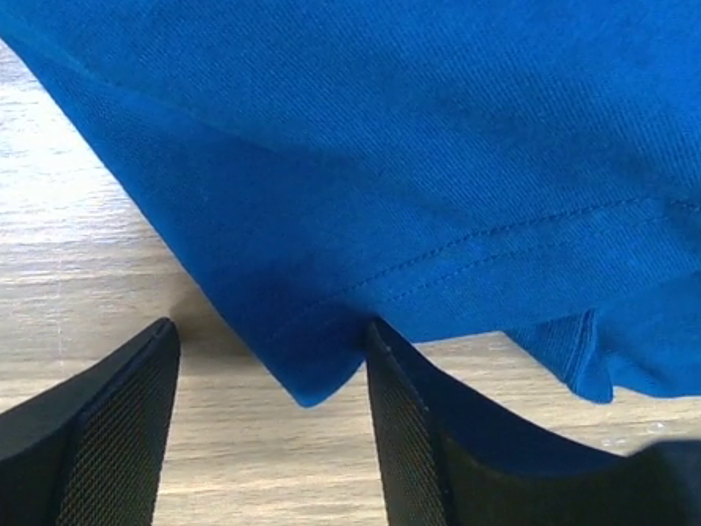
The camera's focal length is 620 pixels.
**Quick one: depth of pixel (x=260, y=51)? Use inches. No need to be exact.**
About 4 inches.

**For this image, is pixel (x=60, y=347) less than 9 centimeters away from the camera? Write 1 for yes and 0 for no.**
0

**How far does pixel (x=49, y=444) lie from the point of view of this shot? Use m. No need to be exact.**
About 0.07 meters.

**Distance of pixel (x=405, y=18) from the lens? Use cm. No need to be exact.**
About 9 centimeters.

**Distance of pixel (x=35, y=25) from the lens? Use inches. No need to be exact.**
About 4 inches.

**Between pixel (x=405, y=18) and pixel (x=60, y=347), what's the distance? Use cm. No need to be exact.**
About 12 centimeters.

